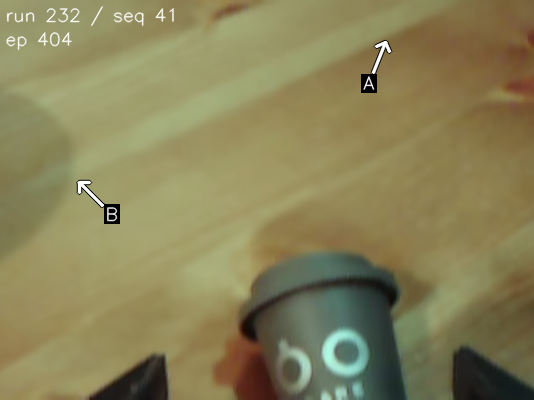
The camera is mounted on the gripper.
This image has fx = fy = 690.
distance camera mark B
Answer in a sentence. It's roughly 20.5cm from the lens.
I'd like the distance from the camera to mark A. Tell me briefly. Maybe 26.1cm.
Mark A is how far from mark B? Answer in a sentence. It's about 12.6cm.
